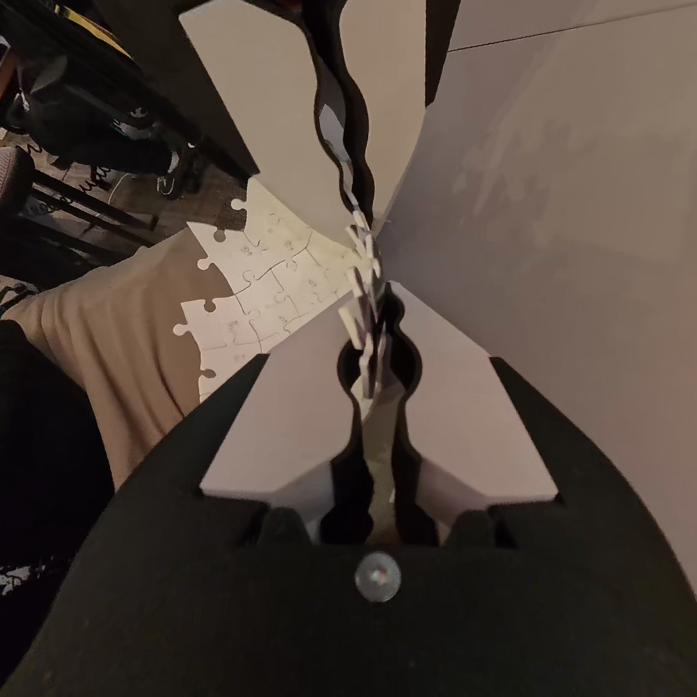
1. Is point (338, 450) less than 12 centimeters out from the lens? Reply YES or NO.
YES
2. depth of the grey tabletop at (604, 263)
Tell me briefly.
Close to 12.7 centimeters.
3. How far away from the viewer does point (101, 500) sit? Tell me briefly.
27.5 centimeters from the camera.
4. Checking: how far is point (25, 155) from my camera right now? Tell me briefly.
33.4 centimeters.
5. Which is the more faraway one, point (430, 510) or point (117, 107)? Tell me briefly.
Point (117, 107) lies farther out.
